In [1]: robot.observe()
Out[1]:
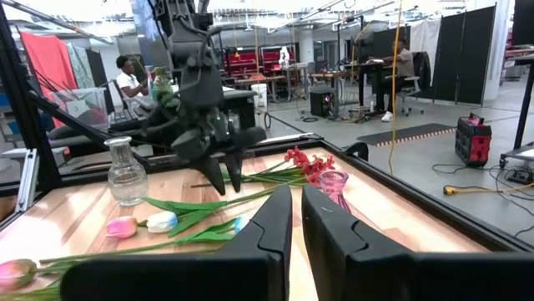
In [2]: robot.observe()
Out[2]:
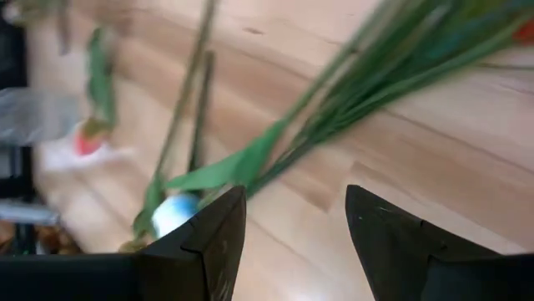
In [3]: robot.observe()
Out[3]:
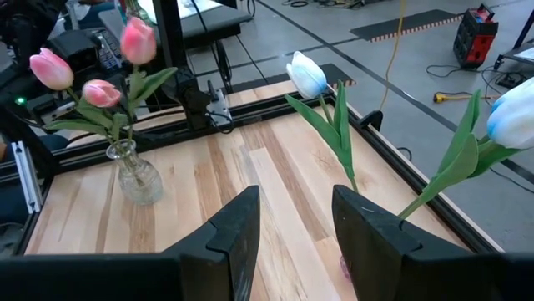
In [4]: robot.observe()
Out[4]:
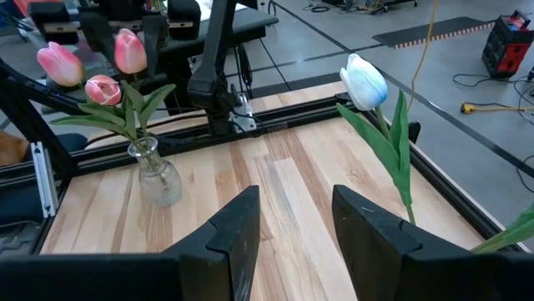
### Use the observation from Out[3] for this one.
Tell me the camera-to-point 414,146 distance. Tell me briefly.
The depth is 6.4 ft.

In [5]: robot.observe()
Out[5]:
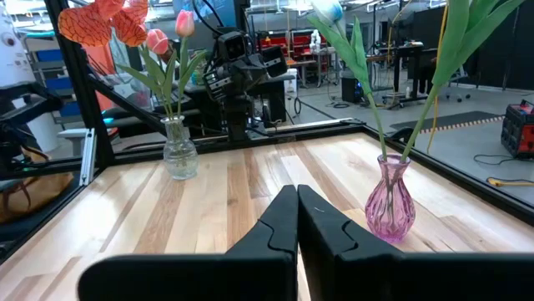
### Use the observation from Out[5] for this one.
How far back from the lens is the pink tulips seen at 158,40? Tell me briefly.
Roughly 1.4 ft from the viewpoint.

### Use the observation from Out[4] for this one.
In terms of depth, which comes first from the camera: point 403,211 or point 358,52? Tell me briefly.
The closer one is point 403,211.

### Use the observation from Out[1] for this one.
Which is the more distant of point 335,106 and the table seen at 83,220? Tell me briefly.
Probably point 335,106.

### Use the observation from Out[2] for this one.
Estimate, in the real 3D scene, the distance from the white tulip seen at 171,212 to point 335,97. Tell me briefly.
Looks like 0.5 ft.

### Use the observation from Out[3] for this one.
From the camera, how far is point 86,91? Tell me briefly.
I'd estimate 1.1 ft.

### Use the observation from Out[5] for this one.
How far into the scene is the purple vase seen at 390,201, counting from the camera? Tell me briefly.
The purple vase seen at 390,201 sits about 1.1 ft away.

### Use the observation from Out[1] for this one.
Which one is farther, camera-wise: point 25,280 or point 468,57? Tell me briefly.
My answer is point 468,57.

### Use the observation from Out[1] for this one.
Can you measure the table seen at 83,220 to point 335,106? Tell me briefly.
roughly 17.5 ft

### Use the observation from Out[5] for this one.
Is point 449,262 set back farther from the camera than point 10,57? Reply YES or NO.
NO

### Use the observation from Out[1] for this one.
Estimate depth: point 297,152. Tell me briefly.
It's roughly 2.2 ft from the lens.

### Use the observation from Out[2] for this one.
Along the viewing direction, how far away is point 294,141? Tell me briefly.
0.6 ft, roughly.

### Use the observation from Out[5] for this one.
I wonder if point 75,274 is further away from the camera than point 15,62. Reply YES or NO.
NO

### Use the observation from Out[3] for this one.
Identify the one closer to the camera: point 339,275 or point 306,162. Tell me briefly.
Going with point 339,275.

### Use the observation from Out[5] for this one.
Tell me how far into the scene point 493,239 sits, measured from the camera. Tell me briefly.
Approximately 1.1 ft.

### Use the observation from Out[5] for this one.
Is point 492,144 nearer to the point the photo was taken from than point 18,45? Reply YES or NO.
YES

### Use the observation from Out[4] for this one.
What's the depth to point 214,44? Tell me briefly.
I'd estimate 1.9 ft.

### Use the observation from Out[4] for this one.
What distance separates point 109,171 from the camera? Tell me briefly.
Its depth is about 2.1 ft.

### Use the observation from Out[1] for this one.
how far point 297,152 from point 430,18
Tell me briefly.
Around 20.7 ft.

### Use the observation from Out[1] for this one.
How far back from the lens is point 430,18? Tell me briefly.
17.7 ft, roughly.

